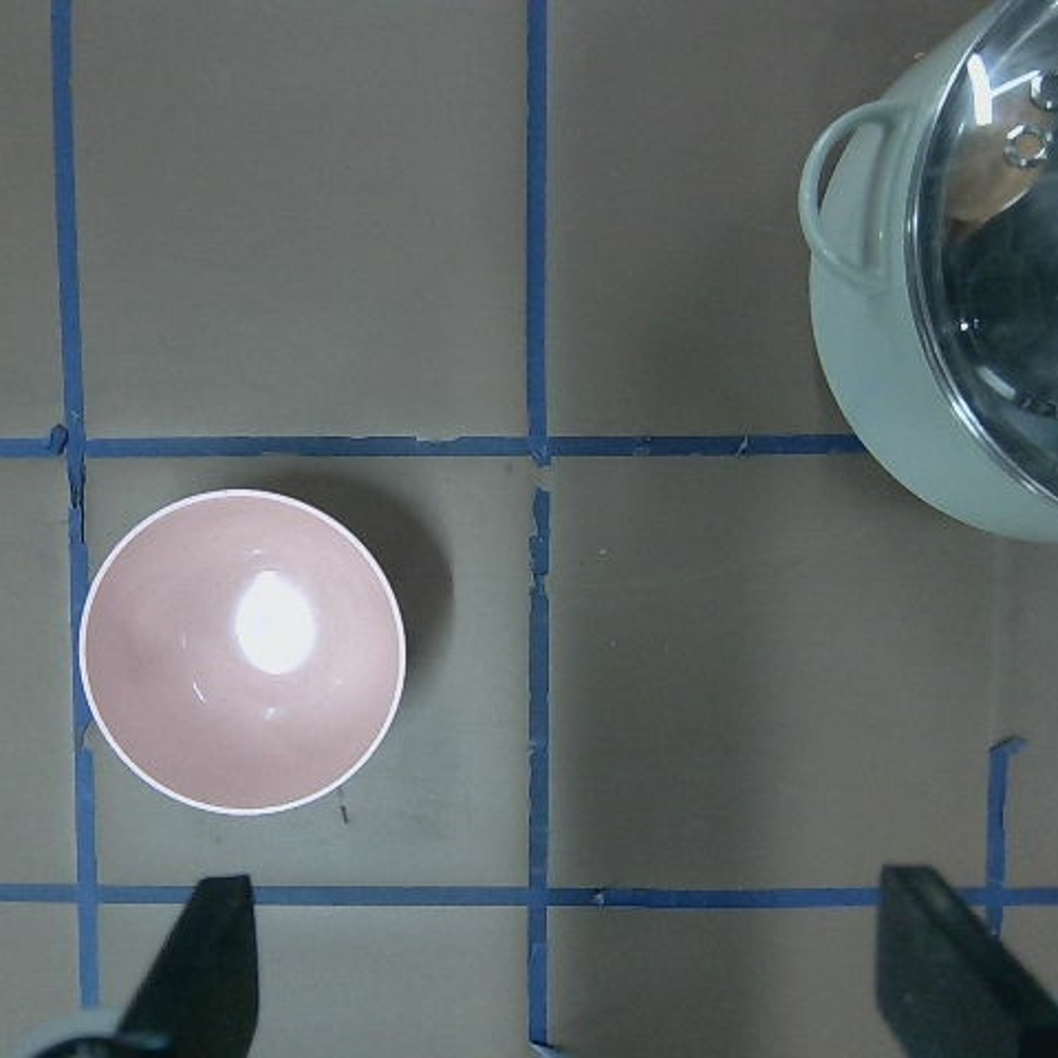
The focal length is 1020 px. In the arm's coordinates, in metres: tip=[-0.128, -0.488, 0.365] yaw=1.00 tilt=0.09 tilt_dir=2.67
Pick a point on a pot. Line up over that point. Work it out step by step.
Pot: at (990, 232)
Going straight down, the gripper lands at: (516, 626)
Offset right in the picture ≈ 0.219 m
Offset up in the picture ≈ 0.183 m
Picture right, in the arm's axes = (cos(yaw), sin(yaw)) = (cos(1.00), sin(1.00)) = (0.540, 0.841)
Picture up, in the arm's axes = (-sin(yaw), cos(yaw)) = (-0.841, 0.540)
Move = offset right × picture right + offset up × picture up = 0.219 × (0.540, 0.841) + 0.183 × (-0.841, 0.540) = (-0.036, 0.283) m
New position = tip + move = (-0.128, -0.488) + (-0.036, 0.283) = (-0.164, -0.205) m
Length of the move = √((-0.036)² + 0.283²) = 0.285 m
Lined up before the move (within 0.02 m)? 0.285 ≥ 0.02, so no
